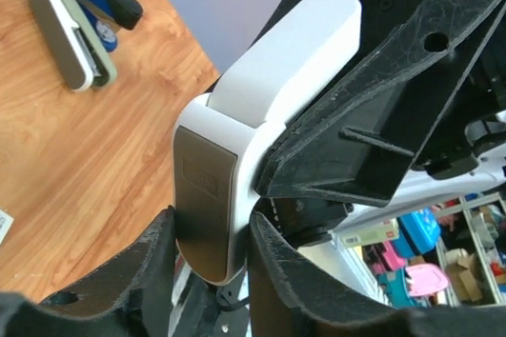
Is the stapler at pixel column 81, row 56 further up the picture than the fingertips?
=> yes
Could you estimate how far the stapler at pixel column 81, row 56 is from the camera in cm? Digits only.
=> 38.8
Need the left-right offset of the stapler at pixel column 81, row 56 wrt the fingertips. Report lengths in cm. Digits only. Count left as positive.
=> +12.7
